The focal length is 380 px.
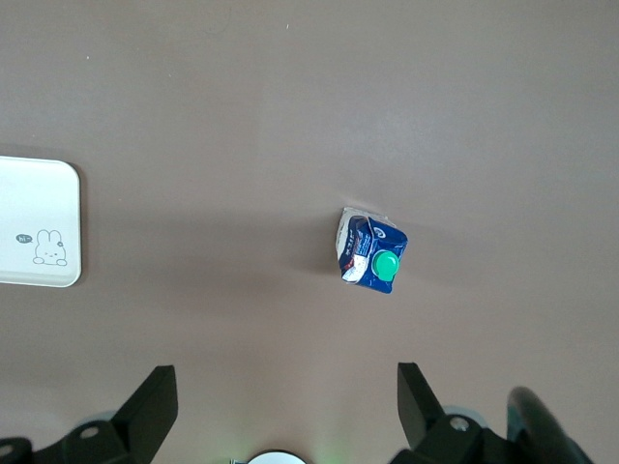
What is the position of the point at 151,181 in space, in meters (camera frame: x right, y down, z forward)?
(-0.272, -0.089, 0.632)

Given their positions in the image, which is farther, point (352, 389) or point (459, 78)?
point (352, 389)

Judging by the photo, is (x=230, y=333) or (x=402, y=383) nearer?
(x=402, y=383)

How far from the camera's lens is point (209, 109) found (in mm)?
611

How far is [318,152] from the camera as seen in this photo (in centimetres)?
61.9

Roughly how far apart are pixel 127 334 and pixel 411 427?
679 millimetres

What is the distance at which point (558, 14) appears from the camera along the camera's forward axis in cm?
57.7

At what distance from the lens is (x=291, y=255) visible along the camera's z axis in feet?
2.131

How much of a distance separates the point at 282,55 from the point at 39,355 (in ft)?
2.279

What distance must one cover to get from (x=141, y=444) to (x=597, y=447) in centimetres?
89.5

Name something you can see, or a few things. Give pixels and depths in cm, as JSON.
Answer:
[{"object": "milk", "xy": [370, 253], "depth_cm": 44.1}, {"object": "tray", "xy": [39, 208], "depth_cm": 63.6}]

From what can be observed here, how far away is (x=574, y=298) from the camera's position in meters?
0.653

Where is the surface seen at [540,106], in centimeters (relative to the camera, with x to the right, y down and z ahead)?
(37.0, -20.5, 60.1)

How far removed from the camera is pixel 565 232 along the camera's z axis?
2.080ft

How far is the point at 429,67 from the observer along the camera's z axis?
0.593 meters

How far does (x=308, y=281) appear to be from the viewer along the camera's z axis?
65.7cm

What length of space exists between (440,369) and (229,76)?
627 millimetres
